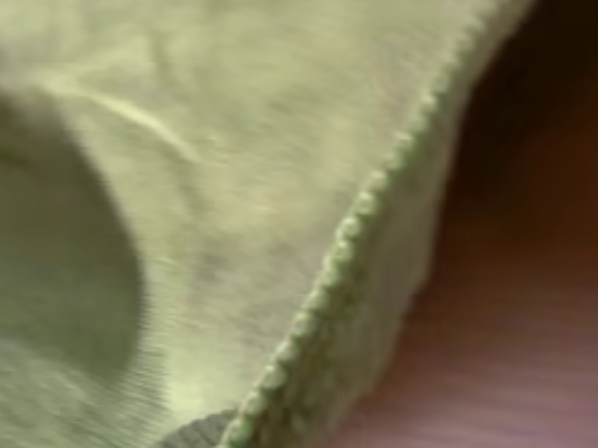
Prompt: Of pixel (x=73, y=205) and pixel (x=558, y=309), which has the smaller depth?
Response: pixel (x=558, y=309)

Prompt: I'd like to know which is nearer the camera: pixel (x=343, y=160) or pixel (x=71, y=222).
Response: pixel (x=343, y=160)

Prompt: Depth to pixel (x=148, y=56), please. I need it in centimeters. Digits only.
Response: 24.3

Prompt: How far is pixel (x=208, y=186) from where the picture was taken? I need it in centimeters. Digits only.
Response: 22.6

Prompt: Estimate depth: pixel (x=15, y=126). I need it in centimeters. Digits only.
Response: 28.7

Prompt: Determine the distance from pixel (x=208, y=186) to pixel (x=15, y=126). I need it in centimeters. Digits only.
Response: 10.6

